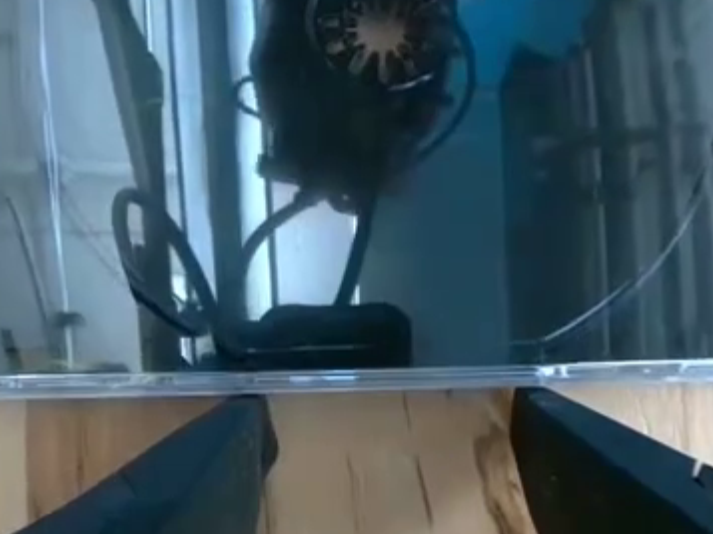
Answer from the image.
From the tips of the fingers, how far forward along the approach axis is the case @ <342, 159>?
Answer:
16 millimetres
